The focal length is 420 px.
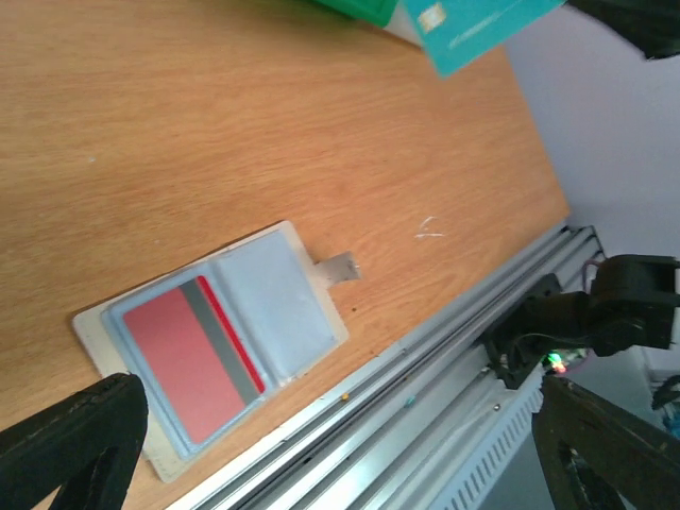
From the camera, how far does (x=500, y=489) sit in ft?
1.287

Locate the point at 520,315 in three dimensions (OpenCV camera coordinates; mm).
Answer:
(209, 72, 472)

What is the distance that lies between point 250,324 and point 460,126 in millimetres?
380

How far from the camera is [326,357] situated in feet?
1.027

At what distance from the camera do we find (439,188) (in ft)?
1.497

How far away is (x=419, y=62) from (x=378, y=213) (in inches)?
8.96

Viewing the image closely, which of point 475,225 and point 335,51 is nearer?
point 335,51

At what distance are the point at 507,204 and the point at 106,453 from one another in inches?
21.34

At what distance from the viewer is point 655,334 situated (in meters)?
0.375

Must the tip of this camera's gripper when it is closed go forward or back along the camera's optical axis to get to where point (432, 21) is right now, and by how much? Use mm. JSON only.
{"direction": "forward", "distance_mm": 95}

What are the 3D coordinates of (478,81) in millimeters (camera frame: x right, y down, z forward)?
(198, -238, 577)

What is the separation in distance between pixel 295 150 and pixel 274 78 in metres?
0.065

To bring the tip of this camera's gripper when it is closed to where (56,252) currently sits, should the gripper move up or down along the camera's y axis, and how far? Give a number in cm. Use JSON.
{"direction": "up", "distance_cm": 3.4}

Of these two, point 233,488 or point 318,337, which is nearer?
point 233,488

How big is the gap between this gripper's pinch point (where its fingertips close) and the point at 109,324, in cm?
17.8

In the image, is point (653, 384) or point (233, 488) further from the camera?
point (653, 384)

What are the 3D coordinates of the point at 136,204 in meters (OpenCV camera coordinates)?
(-0.123, -0.029, 0.255)

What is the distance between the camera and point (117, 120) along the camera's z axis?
10.24 inches

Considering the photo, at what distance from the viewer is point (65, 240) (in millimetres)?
227

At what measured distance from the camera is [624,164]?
63.0 cm

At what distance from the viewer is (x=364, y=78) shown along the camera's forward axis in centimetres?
42.2

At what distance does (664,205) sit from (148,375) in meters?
0.729

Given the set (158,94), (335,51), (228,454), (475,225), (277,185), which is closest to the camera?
(228,454)

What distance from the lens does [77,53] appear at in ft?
0.835

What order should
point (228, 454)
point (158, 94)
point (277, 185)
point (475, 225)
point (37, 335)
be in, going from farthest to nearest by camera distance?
point (475, 225), point (277, 185), point (158, 94), point (228, 454), point (37, 335)

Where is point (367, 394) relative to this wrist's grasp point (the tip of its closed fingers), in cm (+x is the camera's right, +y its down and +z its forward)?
(2.4, 8.0, 23.5)
